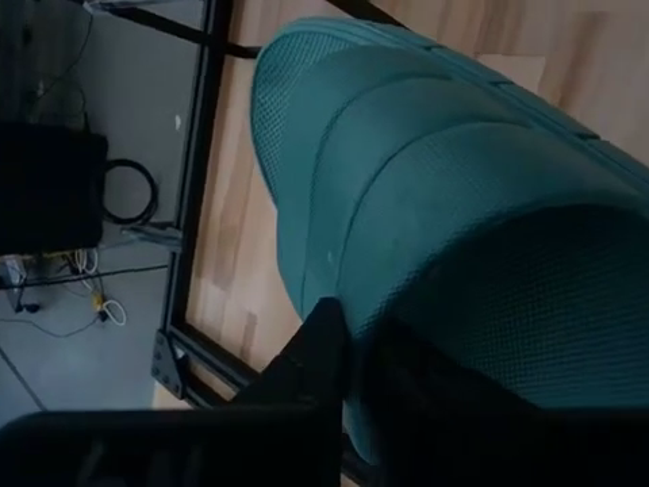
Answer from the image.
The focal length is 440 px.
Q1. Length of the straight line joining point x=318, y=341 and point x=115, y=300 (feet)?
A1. around 7.9 ft

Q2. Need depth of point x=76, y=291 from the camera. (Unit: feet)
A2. around 8.1 ft

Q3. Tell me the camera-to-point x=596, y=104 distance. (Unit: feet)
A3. around 0.8 ft

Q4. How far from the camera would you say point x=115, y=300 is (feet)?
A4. around 7.3 ft

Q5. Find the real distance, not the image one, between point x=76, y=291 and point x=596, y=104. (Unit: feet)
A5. around 9.0 ft

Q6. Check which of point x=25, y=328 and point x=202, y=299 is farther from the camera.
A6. point x=25, y=328

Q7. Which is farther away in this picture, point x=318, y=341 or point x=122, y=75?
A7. point x=122, y=75

